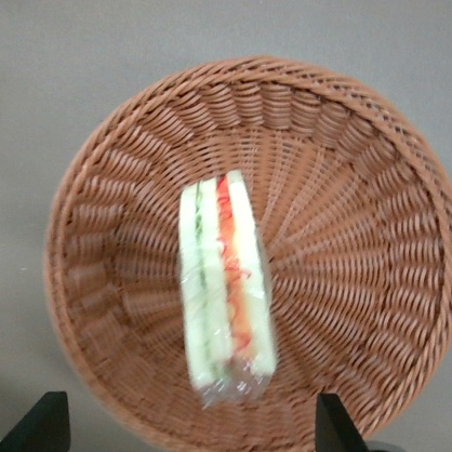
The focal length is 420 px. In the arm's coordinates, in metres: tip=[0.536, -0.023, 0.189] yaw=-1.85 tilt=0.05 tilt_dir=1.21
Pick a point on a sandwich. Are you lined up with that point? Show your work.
Sandwich: pixel (225, 286)
Spot straight below the gripper: (209, 340)
Gap right in the picture ≈ 0.007 m
Gap up in the picture ≈ 0.026 m
Picture right, in the arm's axes = (cos(yaw), sin(yaw)) = (cos(-1.85), sin(-1.85)) = (-0.276, -0.961)
Picture up, in the arm's axes = (-sin(yaw), cos(yaw)) = (0.961, -0.276)
Move = gap right * picture right + gap up * picture up = 0.007 * (-0.276, -0.961) + 0.026 * (0.961, -0.276) = (0.023, -0.014) m
Target = tip + move = (0.536, -0.023) + (0.023, -0.014) = (0.559, -0.037) m
Length of the move = sqrt(0.023^2 + (-0.014)^2) = 0.027 m
Lined up (within 0.02 m)? 0.027 >= 0.02, so no
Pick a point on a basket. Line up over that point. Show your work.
Basket: pixel (363, 270)
Spot straight below the gripper: (209, 340)
Gap right in the picture ≈ 0.112 m
Gap up in the picture ≈ 0.021 m
Picture right, in the arm's axes = (cos(yaw), sin(yaw)) = (cos(-1.85), sin(-1.85)) = (-0.276, -0.961)
Picture up, in the arm's axes = (-sin(yaw), cos(yaw)) = (0.961, -0.276)
Move = gap right * picture right + gap up * picture up = 0.112 * (-0.276, -0.961) + 0.021 * (0.961, -0.276) = (-0.011, -0.113) m
Target = tip + move = (0.536, -0.023) + (-0.011, -0.113) = (0.525, -0.136) m
Length of the move = sqrt((-0.011)^2 + (-0.113)^2) = 0.114 m
Lined up to begin with (within 0.02 m)? 0.114 >= 0.02, so no
